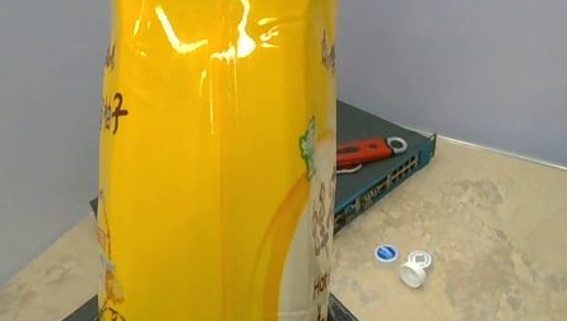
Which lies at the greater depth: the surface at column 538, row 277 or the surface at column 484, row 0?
My answer is the surface at column 484, row 0.
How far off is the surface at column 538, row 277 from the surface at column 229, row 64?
Looks like 68.9 cm.
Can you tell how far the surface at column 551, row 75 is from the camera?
It's about 83.6 cm away.
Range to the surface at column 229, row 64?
Around 9.2 cm.
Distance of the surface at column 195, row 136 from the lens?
It's about 9.2 cm away.
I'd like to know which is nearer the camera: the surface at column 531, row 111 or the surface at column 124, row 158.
The surface at column 124, row 158.
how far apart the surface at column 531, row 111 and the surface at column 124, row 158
88.8 cm
